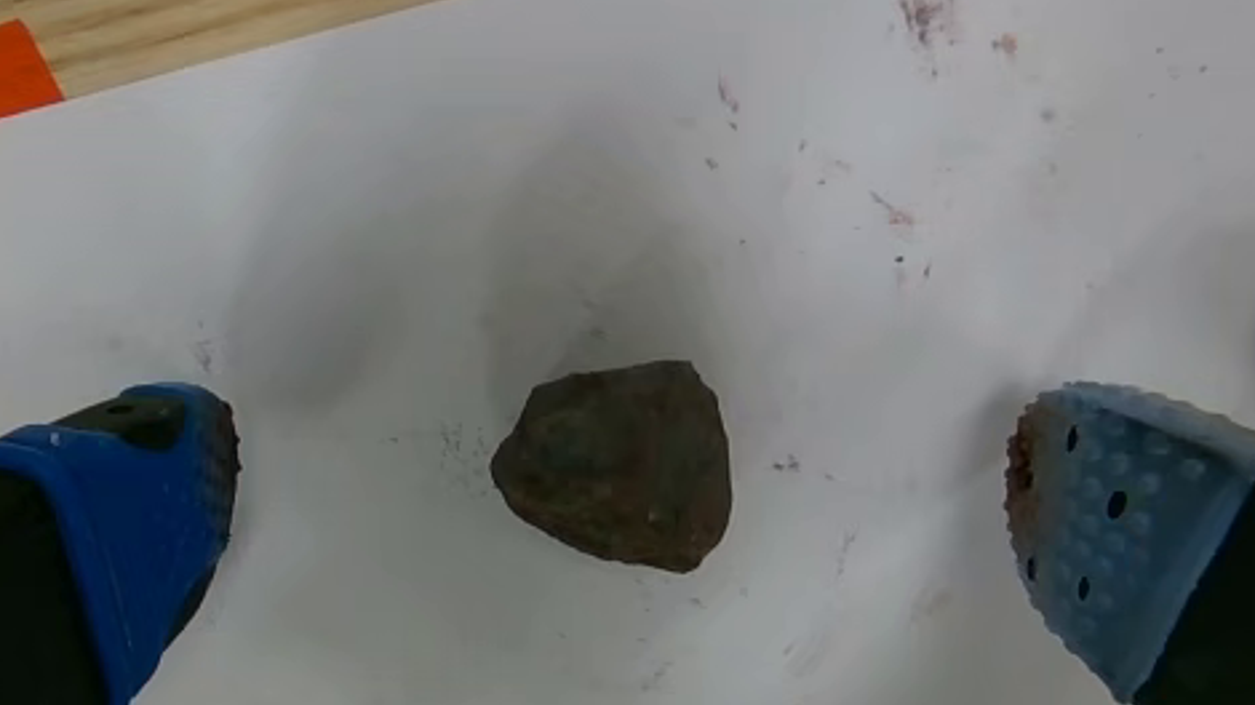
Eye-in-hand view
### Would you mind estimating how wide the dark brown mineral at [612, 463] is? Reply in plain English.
I'd estimate 25 mm.

